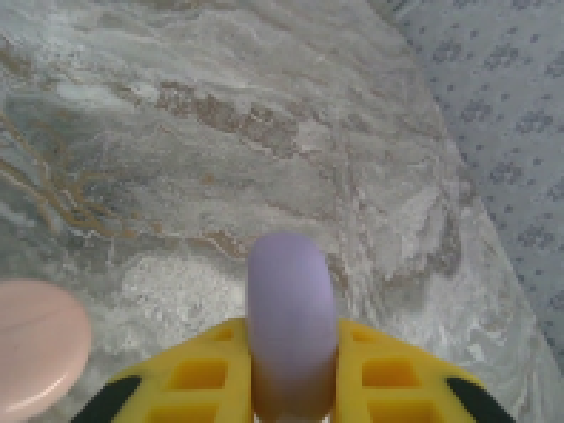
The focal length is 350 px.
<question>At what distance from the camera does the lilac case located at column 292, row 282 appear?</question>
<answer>Depth: 0.071 m.</answer>
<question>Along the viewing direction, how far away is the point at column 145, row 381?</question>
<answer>0.063 m, roughly.</answer>
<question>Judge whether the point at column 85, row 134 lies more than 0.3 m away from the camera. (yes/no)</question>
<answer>no</answer>
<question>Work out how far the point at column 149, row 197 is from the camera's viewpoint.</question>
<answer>Roughly 0.191 m from the viewpoint.</answer>
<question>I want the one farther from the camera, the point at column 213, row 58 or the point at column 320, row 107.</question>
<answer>I think the point at column 320, row 107.</answer>
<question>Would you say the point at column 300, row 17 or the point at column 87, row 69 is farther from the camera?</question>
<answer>The point at column 300, row 17 is the farther one.</answer>
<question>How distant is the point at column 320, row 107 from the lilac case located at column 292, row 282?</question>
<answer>~0.289 m</answer>
